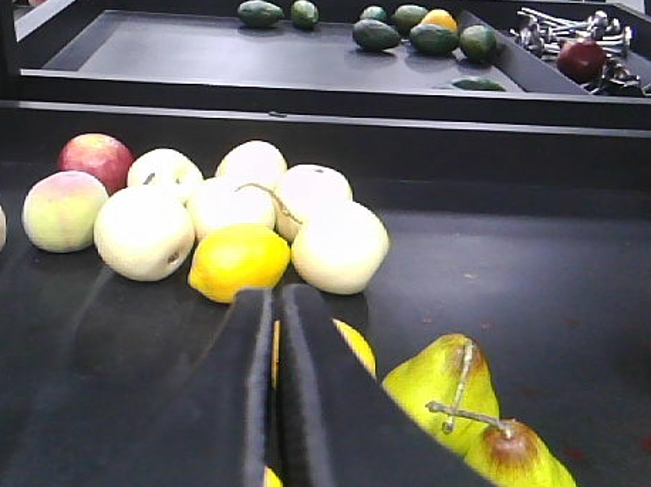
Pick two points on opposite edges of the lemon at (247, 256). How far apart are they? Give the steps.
True size ≈ 8.6 cm
Endpoints: (188, 279), (284, 243)
Apparent size = √((284 - 188)² + (279 - 243)²) = 103 px
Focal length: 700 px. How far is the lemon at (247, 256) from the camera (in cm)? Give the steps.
Depth = focal length × true size / apparent size = 700 × 8.6 / 103 = 58.4 cm
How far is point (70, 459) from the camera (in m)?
0.442
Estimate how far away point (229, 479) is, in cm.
6.5
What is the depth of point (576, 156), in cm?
83.1
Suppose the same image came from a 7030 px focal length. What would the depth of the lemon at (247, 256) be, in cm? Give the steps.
Depth = focal length × true size / apparent size = 7030 × 8.6 / 103 = 587.0 cm
